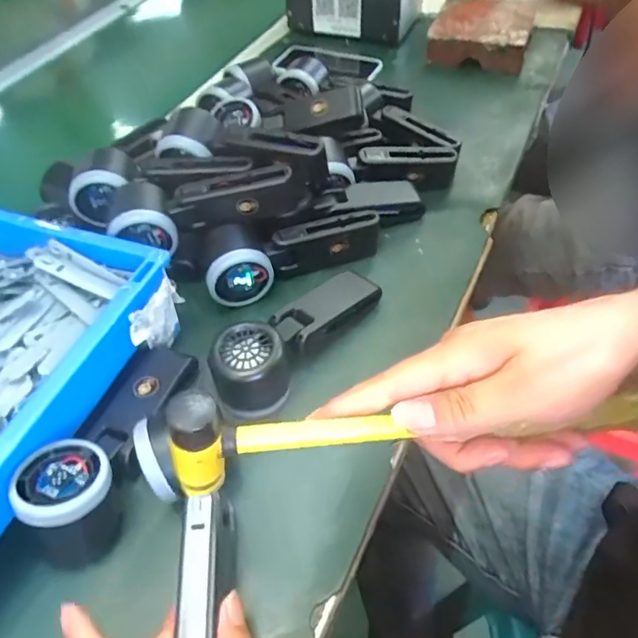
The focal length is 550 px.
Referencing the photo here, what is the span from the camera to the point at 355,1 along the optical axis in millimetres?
831

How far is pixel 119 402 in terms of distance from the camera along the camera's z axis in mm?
402

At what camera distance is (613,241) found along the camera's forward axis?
800 millimetres

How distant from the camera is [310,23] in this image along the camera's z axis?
893 millimetres

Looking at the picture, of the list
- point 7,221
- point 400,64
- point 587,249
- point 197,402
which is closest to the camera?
point 197,402

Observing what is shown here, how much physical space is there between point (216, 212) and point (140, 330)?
0.411ft

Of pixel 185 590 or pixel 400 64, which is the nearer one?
pixel 185 590

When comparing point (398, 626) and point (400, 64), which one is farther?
point (400, 64)

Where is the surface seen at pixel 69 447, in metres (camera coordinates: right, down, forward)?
(-0.163, 0.084, 0.353)

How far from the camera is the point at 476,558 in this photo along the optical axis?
0.58 metres

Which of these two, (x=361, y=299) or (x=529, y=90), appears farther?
(x=529, y=90)

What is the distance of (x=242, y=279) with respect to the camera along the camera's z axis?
477mm

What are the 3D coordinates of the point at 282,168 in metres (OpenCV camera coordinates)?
(-0.032, -0.129, 0.467)

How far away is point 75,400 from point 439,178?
415mm

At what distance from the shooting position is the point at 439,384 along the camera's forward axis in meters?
0.28

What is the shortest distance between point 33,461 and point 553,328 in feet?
1.04

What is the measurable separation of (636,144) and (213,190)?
0.64 metres

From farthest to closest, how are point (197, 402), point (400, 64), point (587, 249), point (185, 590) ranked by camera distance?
point (400, 64)
point (587, 249)
point (185, 590)
point (197, 402)

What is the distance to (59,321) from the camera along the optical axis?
412 mm

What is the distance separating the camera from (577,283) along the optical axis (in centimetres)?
78.9

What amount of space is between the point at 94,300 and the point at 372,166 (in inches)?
12.07

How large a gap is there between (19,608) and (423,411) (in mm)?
284

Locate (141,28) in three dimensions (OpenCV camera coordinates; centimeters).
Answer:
(-41.7, -68.2, 126.2)
